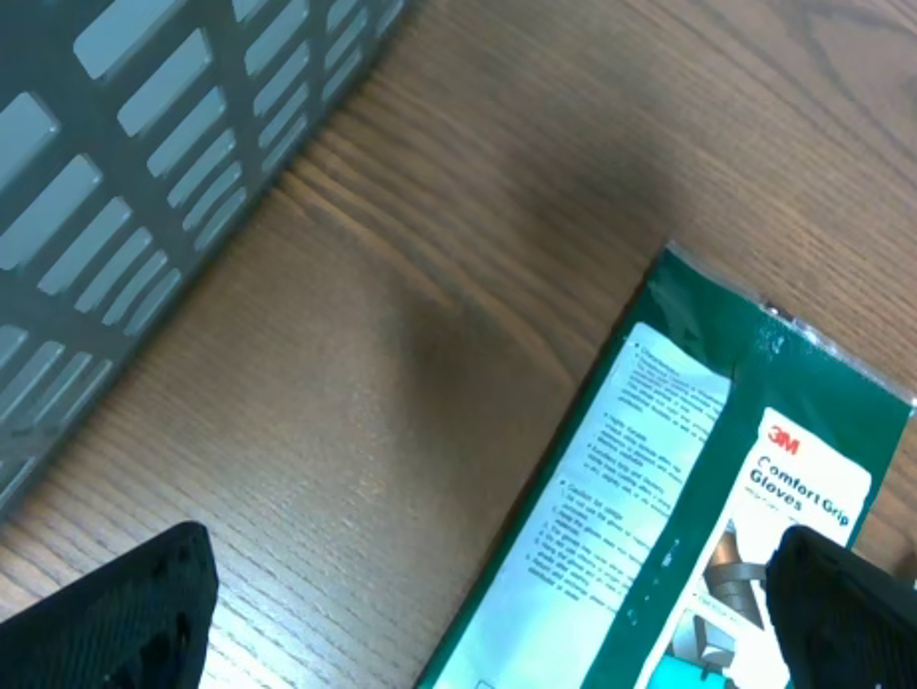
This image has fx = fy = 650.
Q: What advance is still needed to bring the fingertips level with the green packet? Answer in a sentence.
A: The axial distance from the jaws to the green packet is 16.2 cm.
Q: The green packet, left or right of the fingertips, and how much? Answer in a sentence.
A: In the left-right direction, the green packet is displaced from the claw by 10.6 cm right.
